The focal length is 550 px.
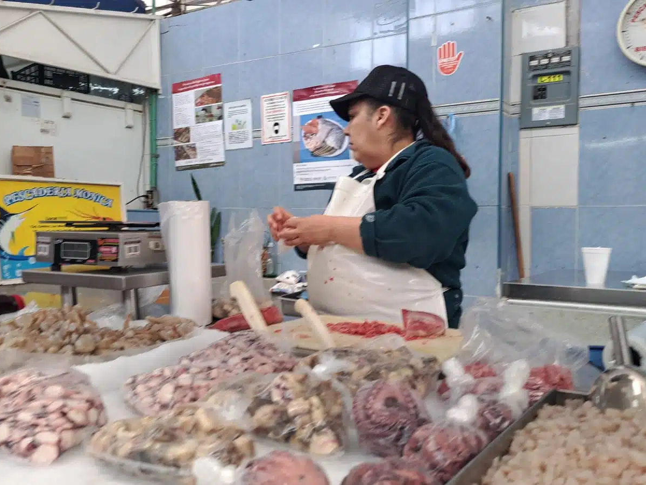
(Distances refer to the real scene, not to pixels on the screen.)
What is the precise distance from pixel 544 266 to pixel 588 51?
1.19 m

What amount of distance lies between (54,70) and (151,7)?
1143 millimetres

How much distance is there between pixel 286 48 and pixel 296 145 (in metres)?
0.70

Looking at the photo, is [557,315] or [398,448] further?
[557,315]

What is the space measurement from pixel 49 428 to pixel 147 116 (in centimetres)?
420

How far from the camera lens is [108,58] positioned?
4.10m

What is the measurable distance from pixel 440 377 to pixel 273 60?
340 cm

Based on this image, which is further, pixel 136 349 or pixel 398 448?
pixel 136 349

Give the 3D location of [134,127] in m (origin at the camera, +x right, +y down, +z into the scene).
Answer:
(-1.53, -0.93, 4.48)

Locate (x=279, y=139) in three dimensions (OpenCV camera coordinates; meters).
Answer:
(-0.31, -0.74, 3.97)

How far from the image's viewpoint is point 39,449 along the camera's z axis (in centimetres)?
71

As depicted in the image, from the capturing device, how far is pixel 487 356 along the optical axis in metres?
1.05

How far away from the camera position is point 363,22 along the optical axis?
3.61 meters

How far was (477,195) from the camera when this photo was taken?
3.13m

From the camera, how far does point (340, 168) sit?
371cm

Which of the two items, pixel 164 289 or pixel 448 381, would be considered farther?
pixel 164 289

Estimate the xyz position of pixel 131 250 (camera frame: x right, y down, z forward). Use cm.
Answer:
(-62, 2, 179)

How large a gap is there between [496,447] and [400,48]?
319 cm

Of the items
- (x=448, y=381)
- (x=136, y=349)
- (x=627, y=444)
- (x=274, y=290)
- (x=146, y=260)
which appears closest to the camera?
(x=627, y=444)

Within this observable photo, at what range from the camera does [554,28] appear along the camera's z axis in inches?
120

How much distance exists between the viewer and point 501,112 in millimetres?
3039

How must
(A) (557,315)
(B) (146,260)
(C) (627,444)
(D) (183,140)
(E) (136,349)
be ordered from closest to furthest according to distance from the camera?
(C) (627,444), (E) (136,349), (B) (146,260), (A) (557,315), (D) (183,140)

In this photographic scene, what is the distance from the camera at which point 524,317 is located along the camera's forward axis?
1.17 meters
